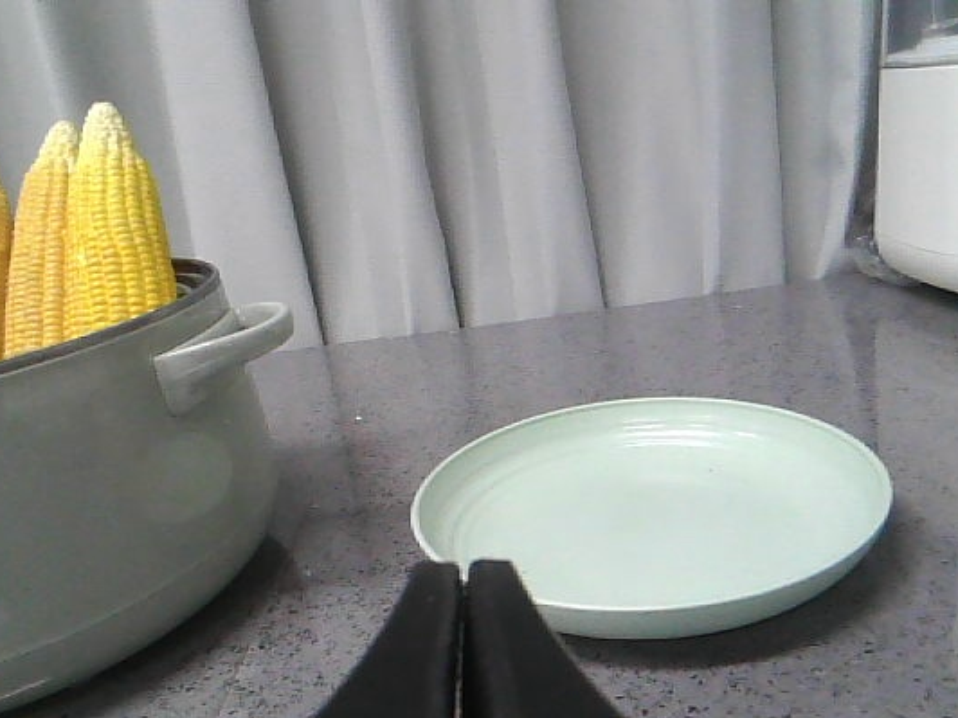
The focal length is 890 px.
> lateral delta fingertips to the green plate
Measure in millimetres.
right 93 mm
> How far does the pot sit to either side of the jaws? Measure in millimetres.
left 141 mm
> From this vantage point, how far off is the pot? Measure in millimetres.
~307 mm
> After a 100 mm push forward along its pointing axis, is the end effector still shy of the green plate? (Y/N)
Y
